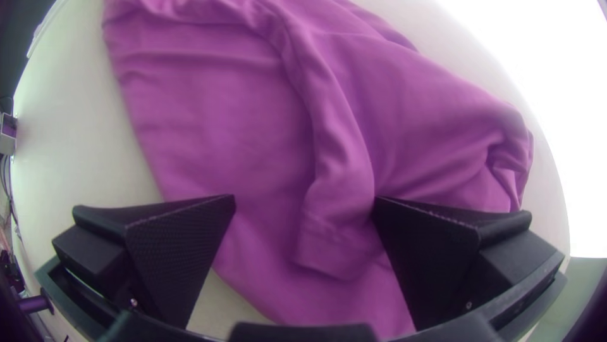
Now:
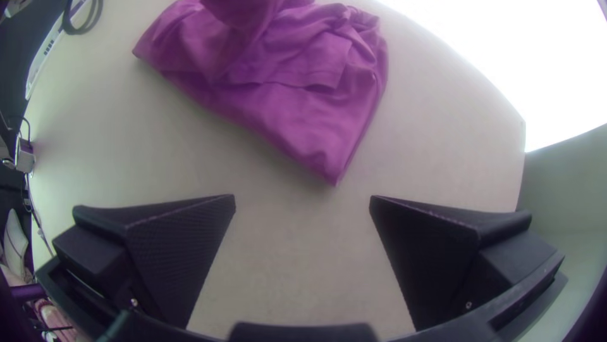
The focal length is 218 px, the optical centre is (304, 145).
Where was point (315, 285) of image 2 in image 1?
out of view
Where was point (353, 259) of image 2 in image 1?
out of view
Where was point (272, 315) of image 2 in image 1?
out of view
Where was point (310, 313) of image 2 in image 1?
out of view
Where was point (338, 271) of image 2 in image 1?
out of view
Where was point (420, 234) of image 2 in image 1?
on the gripper
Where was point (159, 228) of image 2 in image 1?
on the gripper
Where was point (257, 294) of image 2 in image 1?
out of view
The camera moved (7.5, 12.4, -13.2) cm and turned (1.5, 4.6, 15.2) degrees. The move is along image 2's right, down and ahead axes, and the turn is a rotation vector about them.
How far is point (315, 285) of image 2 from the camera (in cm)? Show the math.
Match in image 1: out of view, so can't triangulate
Estimated depth ≈ 19.8 cm
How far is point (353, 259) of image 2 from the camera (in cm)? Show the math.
Match in image 1: out of view, so can't triangulate
Estimated depth ≈ 20.7 cm
